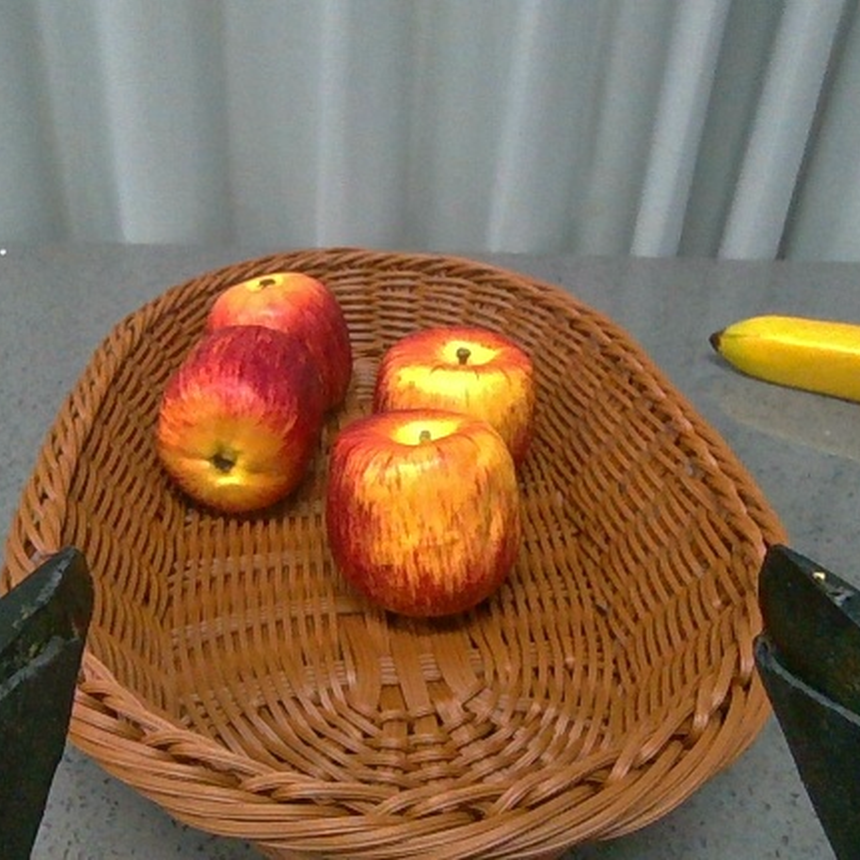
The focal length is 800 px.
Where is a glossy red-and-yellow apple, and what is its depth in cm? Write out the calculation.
Location: (294, 302)
Opposite edges: (234, 285), (351, 361)
Apparent size = √((351 - 234)² + (361 - 285)²) = 140 px
Physical size ≈ 6.8 cm
Distance = focal length × physical size / apparent size = 800 × 6.8 / 140 = 38.9 cm
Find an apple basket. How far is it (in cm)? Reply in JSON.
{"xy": [304, 721], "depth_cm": 24.4}
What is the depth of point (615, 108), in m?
0.63
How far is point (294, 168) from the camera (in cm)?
64.8
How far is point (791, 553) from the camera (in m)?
0.09
